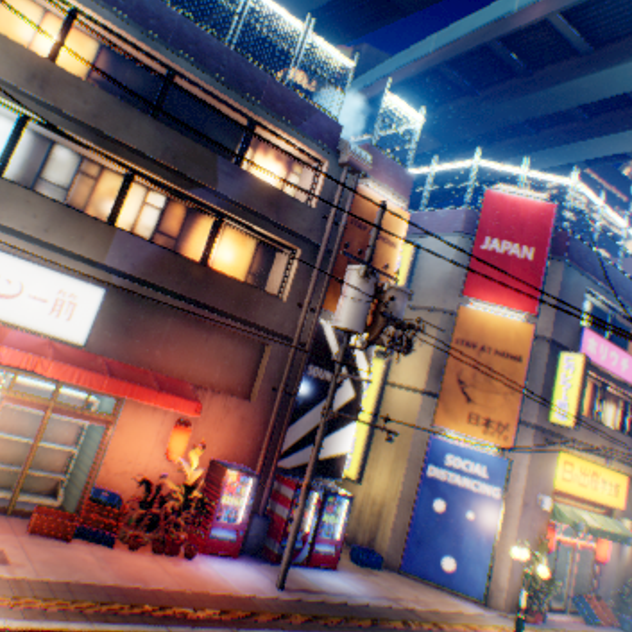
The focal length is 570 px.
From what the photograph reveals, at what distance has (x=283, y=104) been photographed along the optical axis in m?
16.4

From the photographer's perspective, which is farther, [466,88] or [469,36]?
[466,88]

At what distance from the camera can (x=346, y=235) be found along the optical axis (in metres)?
18.2

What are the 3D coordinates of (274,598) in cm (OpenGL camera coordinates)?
(-100, -609, -1383)

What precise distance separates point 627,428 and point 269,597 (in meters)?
19.4

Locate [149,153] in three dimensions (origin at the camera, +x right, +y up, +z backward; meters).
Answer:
(-4.28, 4.19, -13.89)

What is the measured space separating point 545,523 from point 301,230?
43.3ft

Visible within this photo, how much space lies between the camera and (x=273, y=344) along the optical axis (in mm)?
16925

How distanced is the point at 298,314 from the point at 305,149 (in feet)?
16.6

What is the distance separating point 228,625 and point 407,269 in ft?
48.1

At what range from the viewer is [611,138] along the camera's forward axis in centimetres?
3289

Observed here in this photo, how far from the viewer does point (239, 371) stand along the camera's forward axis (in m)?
16.6

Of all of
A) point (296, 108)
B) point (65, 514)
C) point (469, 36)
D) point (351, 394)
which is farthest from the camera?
point (469, 36)

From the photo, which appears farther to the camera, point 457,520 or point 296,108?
point 457,520

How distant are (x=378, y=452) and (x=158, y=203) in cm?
1216

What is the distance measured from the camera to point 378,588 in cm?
1772

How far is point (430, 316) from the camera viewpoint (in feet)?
71.8

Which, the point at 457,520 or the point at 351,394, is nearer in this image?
the point at 351,394

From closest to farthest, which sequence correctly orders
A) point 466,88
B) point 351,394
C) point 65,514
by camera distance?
1. point 65,514
2. point 351,394
3. point 466,88

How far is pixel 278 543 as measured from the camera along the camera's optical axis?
16528mm

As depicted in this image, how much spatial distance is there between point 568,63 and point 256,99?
21.0 m

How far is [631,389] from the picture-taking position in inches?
1001

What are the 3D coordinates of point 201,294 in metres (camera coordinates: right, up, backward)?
(-3.11, 0.65, -15.26)
